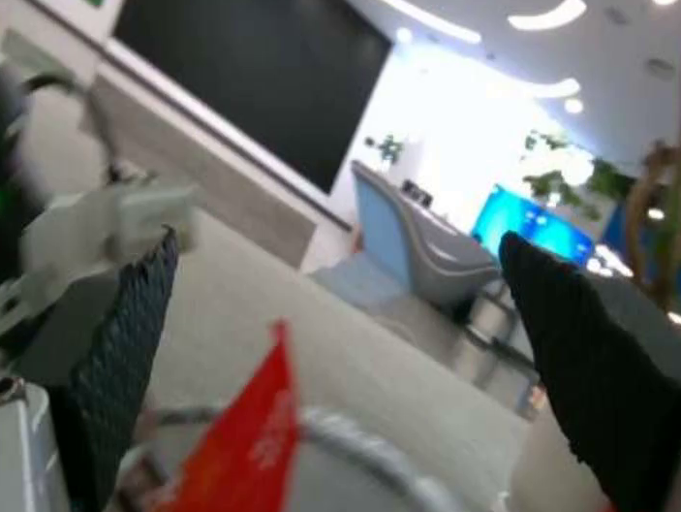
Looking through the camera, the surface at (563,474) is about 56.6 in away.
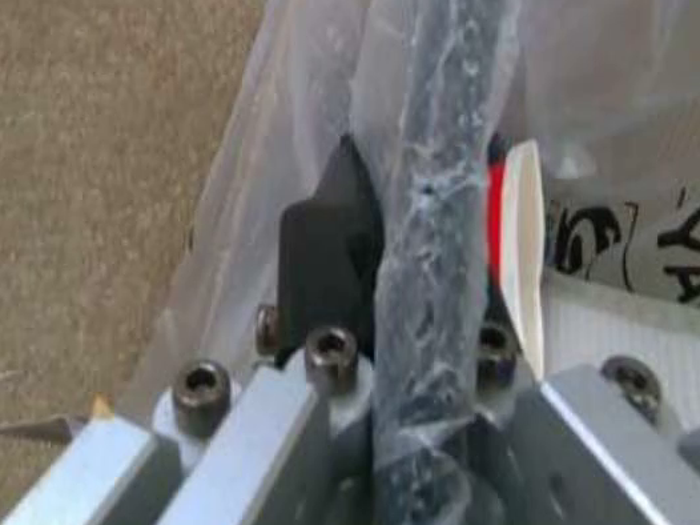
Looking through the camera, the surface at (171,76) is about 14.1 in away.
